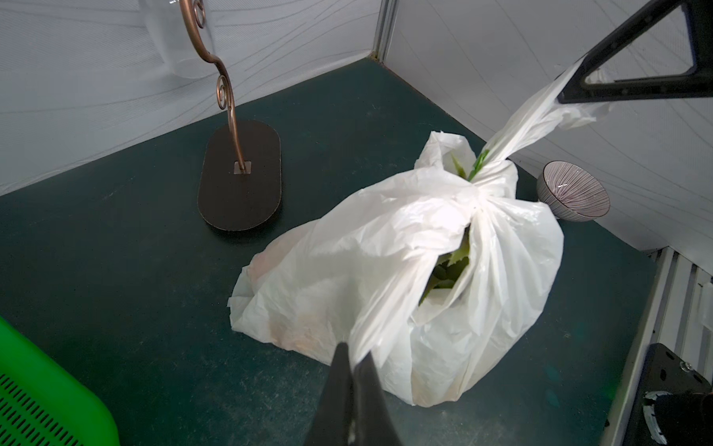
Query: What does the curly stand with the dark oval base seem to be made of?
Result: Its curly upright part looks like copper-coloured metal.
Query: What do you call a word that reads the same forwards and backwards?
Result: A word that reads the same in both directions is called a palindrome.
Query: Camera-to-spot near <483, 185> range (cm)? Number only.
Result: 13.0
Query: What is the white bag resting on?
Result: The white bag is resting on a dark green surface.
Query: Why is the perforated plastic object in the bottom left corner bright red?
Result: It isn't red; the perforated plastic object in that corner is bright green.
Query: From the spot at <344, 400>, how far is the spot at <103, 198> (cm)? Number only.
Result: 48.1
